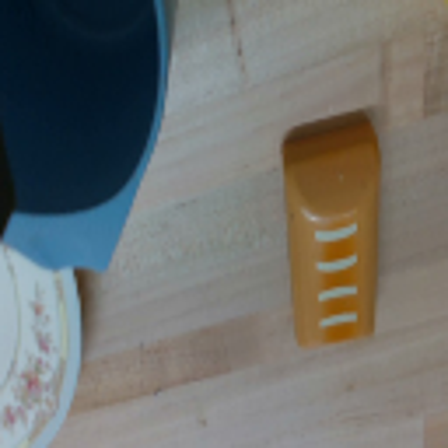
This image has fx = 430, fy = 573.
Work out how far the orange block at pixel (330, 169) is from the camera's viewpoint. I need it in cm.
21 cm.
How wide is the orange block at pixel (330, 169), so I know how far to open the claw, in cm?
4 cm.
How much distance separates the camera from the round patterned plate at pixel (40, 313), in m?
0.24 m.
